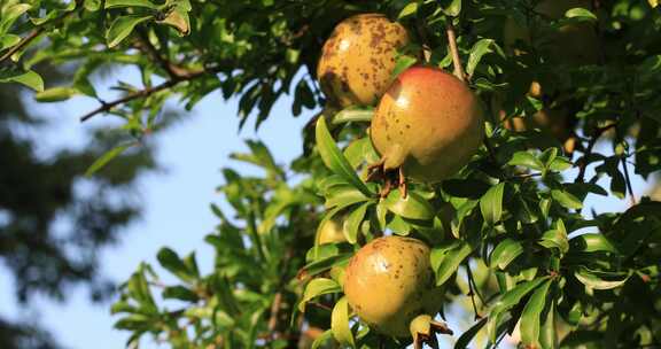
1. Grasp planning: width of the fruit stem at (455, 51)? Give it in cm.
0.6
2. What gripper opening do I need for the ripe pomegranate at (427, 124)? Give it in cm.
7.0
3. Please tell me how long the green leaf at (336, 157) is. Give it in cm.
6.2
